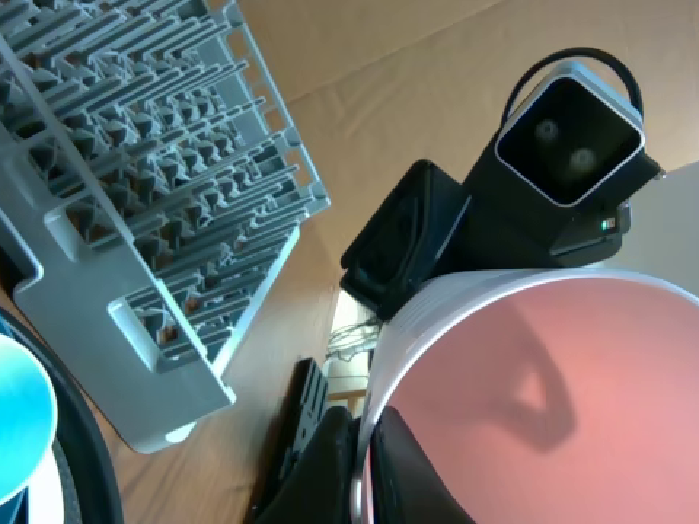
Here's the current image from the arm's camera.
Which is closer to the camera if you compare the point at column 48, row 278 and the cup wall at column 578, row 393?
The cup wall at column 578, row 393

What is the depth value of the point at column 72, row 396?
Approx. 326 millimetres

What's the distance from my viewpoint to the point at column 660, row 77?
Approx. 810 millimetres

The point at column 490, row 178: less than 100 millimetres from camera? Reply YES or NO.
NO

